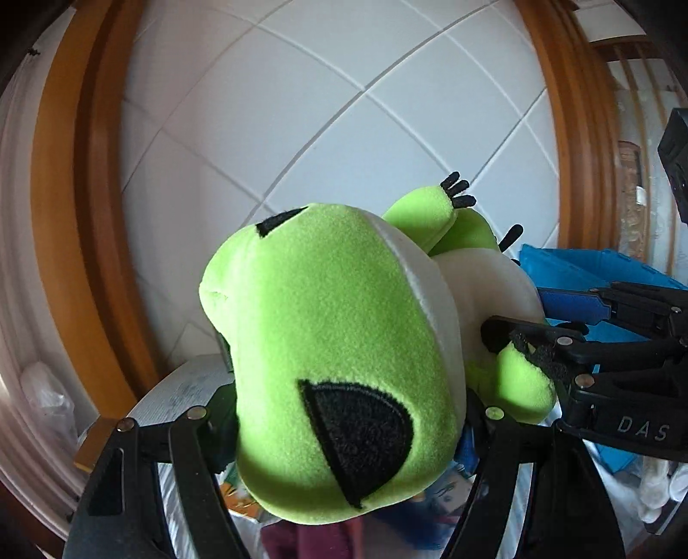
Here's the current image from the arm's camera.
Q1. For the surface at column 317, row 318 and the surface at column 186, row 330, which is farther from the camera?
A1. surface at column 186, row 330

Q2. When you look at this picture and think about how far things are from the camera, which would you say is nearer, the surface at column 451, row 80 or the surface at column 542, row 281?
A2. surface at column 542, row 281

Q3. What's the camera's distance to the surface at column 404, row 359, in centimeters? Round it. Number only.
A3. 7

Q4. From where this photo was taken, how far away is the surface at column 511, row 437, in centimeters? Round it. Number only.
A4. 6

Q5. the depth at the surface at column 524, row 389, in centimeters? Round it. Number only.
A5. 8

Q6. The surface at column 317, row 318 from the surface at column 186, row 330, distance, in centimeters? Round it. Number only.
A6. 82

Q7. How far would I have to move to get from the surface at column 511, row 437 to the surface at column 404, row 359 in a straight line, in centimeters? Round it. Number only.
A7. 5

